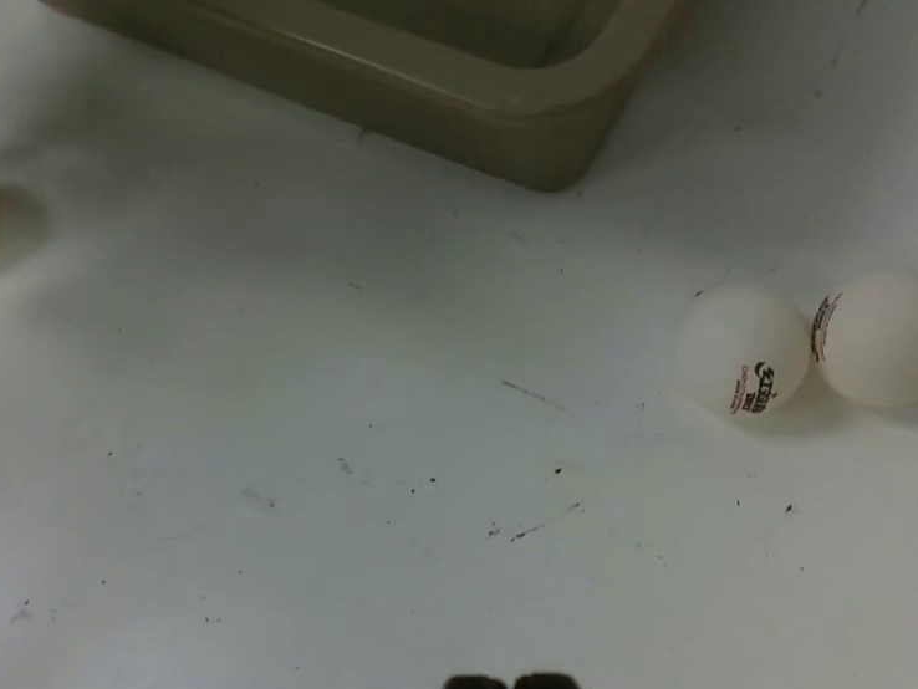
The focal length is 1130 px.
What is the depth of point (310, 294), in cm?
38.9
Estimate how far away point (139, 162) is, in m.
0.419
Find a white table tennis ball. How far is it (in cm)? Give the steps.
Pixel: (885, 331)
Edge pixels: (886, 272), (886, 408)
Apparent size = 408 - 272 = 136 px
True size ≈ 3.8 cm
Distance = focal length * true size / apparent size = 1130 * 3.8 / 136 = 31.6 cm
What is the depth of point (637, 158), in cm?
38.9
